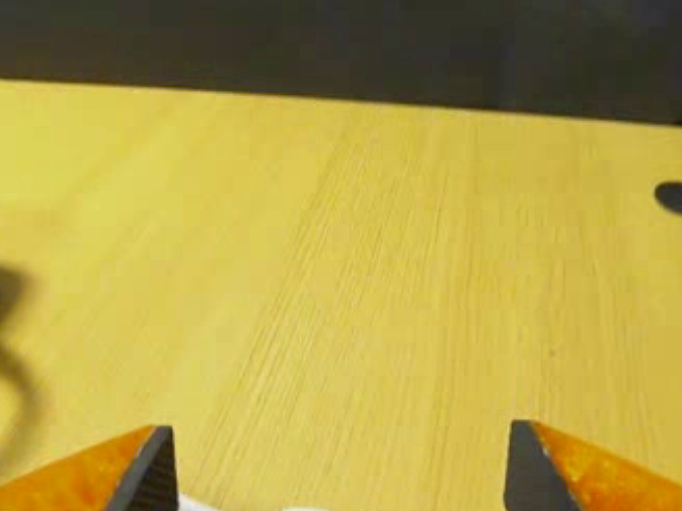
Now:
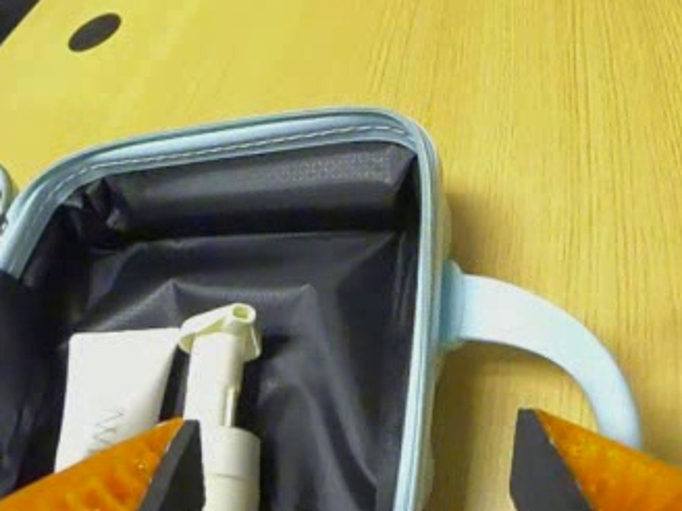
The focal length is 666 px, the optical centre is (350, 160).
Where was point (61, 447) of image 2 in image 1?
out of view
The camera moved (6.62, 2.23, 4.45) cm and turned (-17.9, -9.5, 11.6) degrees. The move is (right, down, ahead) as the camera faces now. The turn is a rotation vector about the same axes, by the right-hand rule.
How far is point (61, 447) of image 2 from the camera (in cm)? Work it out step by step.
Same point in image 1: out of view, so can't triangulate
Depth by eye: about 26.2 cm
